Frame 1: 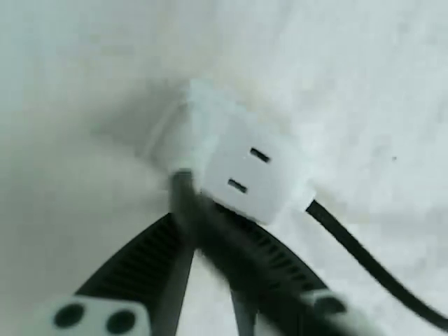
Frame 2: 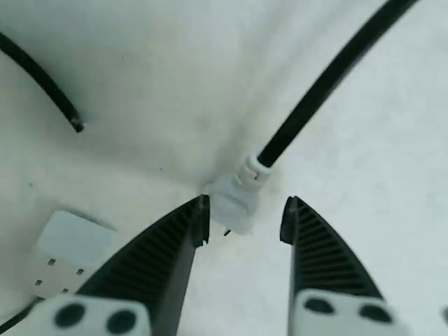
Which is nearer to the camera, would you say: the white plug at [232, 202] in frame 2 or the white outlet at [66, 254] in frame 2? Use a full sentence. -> Of the white plug at [232, 202] in frame 2 and the white outlet at [66, 254] in frame 2, the one in front from the camera's view is the white plug.
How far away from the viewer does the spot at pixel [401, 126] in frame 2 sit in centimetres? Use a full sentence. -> The spot at pixel [401, 126] in frame 2 appears at a camera distance of 11.0 centimeters.
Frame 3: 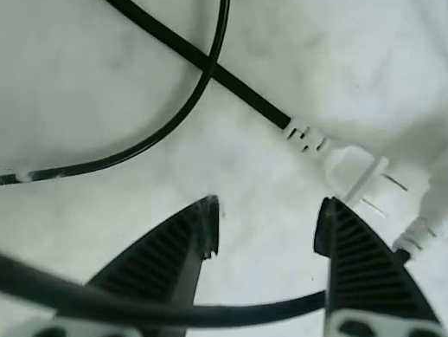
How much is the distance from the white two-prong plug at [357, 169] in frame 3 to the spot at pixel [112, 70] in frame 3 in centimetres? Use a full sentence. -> A string stretched from the white two-prong plug at [357, 169] in frame 3 to the spot at pixel [112, 70] in frame 3 would measure 9.9 centimeters.
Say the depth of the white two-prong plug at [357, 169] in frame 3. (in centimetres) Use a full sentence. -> The white two-prong plug at [357, 169] in frame 3 is at a depth of 15.2 centimeters.
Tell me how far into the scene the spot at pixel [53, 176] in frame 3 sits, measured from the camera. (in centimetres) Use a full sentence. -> The image puts the spot at pixel [53, 176] in frame 3 at a depth of 14.5 centimeters.
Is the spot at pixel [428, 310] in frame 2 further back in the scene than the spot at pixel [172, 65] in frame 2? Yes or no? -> Yes.
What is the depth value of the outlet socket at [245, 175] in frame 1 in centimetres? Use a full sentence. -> The outlet socket at [245, 175] in frame 1 has a depth from the camera of 11.4 centimeters.
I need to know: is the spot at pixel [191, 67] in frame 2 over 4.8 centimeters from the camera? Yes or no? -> Yes.
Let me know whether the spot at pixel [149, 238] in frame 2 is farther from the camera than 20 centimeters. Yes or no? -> No.
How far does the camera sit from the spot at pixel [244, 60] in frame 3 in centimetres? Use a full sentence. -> The distance from the camera to the spot at pixel [244, 60] in frame 3 comes out to 13.8 centimeters.
